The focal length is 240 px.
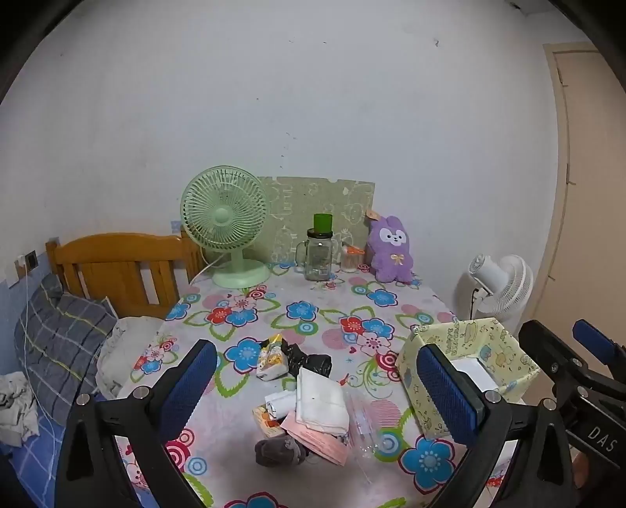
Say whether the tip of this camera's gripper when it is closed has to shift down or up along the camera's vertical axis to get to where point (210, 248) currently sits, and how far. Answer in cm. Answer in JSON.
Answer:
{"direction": "up", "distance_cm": 9.6}

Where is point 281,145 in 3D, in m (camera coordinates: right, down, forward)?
(-0.103, -0.386, 0.655)

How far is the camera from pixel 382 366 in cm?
39.5

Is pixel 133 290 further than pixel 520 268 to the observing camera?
Yes

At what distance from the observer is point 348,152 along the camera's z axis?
68.0 cm

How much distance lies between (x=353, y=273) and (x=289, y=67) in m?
0.70

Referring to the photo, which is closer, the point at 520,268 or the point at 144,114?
the point at 144,114

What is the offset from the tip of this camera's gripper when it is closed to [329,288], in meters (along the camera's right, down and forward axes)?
(0.039, 0.007, 0.529)

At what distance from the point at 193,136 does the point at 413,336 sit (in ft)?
2.62

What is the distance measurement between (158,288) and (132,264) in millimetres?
145

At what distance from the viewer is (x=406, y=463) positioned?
8.69 inches

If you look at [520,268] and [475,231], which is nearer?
[520,268]

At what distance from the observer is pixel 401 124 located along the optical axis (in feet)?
2.11

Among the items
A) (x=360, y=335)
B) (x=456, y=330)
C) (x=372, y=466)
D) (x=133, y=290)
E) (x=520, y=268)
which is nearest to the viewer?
(x=372, y=466)

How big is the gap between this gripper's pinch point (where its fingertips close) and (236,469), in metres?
0.24

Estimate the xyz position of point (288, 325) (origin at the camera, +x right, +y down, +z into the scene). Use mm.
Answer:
(-56, 111, 497)

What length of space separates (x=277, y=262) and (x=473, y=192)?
795mm

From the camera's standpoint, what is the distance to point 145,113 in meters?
0.53

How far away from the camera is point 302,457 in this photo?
217 millimetres

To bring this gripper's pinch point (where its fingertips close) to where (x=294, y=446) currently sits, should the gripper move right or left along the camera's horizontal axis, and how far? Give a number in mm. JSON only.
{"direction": "left", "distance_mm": 23}

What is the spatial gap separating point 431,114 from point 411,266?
0.55 m

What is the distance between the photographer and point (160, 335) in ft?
1.38

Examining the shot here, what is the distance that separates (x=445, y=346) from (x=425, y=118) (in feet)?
2.39

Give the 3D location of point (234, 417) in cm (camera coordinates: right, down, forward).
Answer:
(-11.6, 20.5, 28.5)

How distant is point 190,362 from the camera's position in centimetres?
8.4

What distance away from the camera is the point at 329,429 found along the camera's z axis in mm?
249

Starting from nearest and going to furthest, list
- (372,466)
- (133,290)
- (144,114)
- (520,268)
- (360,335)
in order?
1. (372,466)
2. (360,335)
3. (144,114)
4. (520,268)
5. (133,290)
